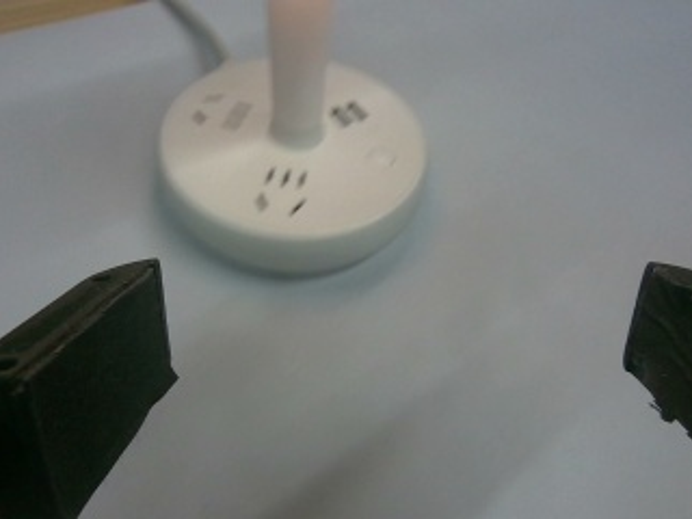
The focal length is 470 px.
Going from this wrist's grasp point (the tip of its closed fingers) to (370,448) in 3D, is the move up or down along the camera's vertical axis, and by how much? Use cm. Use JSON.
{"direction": "down", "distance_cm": 5.9}

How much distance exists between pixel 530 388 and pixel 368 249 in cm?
8.4

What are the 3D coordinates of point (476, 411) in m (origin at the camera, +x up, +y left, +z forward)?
(-0.057, -0.049, 0.175)

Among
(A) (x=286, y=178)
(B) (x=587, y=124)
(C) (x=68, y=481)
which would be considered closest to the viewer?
(C) (x=68, y=481)

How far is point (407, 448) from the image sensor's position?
165 mm

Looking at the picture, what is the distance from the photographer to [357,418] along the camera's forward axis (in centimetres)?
16.9

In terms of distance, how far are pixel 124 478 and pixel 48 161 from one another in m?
0.15

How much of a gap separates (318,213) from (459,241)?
7.5 cm

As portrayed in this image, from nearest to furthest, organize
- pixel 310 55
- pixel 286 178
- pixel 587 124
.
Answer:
pixel 310 55, pixel 286 178, pixel 587 124

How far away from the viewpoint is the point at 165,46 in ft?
0.92

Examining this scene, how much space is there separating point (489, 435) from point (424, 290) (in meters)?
0.06

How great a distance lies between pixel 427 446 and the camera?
6.56 inches

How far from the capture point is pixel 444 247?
21.7cm

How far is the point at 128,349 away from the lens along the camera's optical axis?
0.08m

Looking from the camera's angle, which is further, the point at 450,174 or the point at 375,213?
the point at 450,174

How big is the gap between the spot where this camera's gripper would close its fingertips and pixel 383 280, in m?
0.09

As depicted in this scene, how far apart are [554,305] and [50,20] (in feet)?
1.11

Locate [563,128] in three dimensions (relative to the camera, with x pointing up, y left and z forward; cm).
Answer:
(7.8, -13.0, 27.8)

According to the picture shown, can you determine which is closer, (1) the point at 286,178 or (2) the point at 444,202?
(1) the point at 286,178

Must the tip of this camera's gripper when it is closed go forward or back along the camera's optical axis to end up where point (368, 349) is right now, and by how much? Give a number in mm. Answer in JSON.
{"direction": "forward", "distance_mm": 72}

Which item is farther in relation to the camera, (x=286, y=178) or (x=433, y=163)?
(x=433, y=163)

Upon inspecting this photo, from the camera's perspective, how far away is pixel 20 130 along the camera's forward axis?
232 mm

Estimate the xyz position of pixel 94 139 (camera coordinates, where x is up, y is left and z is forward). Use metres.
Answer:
(0.059, 0.124, 0.233)

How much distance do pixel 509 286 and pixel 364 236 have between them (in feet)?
0.24

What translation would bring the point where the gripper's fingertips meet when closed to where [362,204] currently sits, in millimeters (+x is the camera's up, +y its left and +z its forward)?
(30, 5, 75)

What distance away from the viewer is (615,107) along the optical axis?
0.30 metres

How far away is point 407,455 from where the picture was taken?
164 millimetres
